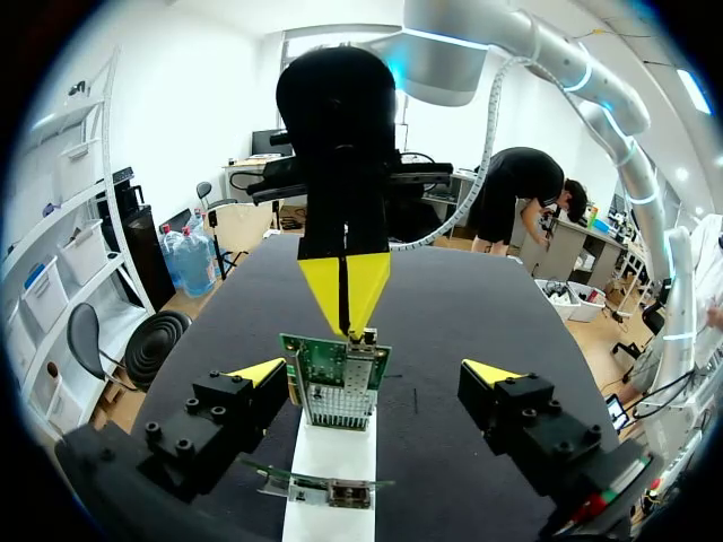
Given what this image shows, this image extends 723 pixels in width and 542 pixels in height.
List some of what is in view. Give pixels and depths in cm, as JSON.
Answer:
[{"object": "upright green board", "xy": [336, 385], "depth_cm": 15.4}]

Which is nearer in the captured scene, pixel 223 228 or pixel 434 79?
pixel 434 79

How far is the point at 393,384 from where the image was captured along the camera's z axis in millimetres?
267

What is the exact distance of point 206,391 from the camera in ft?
0.202

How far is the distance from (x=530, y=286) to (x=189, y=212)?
2.576 metres

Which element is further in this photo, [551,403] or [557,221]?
[557,221]

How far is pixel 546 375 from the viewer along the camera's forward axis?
0.272m

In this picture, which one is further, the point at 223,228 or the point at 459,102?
the point at 223,228

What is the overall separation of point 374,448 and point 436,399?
0.098 metres

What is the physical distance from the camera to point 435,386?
26.6 cm

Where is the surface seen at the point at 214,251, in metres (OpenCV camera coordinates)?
(-1.159, -0.183, 1.454)

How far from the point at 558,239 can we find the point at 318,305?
1855 millimetres

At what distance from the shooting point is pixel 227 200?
6.830 feet

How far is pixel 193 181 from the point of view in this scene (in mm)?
1739

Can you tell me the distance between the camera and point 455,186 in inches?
94.36

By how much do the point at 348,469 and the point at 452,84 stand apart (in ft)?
1.269

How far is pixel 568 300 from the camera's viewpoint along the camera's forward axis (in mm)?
1420

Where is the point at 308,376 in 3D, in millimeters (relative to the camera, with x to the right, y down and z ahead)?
(-44, 70, 151)
